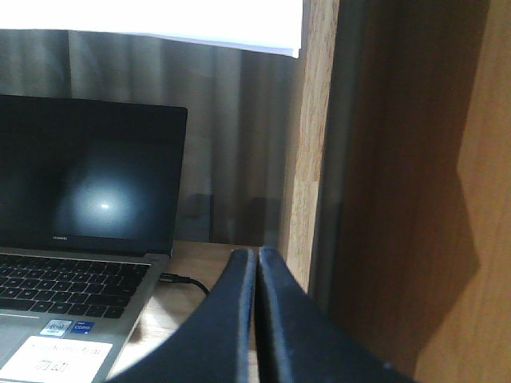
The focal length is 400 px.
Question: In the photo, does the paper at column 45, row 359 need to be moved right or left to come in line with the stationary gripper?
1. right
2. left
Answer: 1.

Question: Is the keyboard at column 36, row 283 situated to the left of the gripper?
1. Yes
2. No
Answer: 1.

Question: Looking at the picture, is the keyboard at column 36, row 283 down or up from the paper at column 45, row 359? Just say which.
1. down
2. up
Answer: 2.

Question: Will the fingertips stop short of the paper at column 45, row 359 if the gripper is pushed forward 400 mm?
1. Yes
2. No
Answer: 2.

